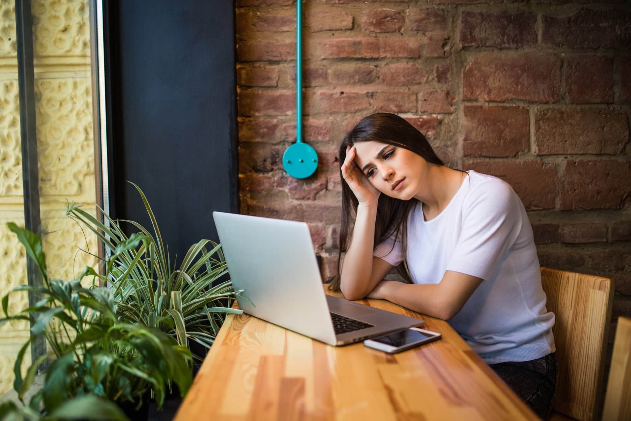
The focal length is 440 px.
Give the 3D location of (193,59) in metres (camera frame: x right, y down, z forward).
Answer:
(-0.45, -0.55, 1.62)

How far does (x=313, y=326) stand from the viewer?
3.14ft

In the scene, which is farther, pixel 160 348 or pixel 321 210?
pixel 321 210

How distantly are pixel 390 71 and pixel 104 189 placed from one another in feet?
3.77

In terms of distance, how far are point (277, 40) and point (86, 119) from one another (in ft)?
2.44

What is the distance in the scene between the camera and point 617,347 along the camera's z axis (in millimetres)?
748

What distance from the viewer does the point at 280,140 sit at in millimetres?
1740

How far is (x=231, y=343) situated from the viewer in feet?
3.18

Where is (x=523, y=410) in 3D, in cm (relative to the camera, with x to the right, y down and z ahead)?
(31, 30, 65)

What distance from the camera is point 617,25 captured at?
5.48ft

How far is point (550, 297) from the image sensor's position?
1.34 meters

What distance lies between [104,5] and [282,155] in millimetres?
821

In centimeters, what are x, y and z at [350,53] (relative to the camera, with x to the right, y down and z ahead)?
(13, -60, 170)

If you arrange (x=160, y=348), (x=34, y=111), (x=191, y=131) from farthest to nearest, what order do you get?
(x=191, y=131)
(x=34, y=111)
(x=160, y=348)

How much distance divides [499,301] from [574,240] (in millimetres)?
618

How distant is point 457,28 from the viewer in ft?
5.52

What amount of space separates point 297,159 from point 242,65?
422 mm

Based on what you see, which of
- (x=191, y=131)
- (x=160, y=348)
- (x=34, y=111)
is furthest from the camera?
(x=191, y=131)

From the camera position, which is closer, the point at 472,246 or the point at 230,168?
the point at 472,246

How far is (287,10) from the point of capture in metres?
1.69

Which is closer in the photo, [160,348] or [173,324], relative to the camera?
[160,348]

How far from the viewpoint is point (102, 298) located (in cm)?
80

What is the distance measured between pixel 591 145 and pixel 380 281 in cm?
99
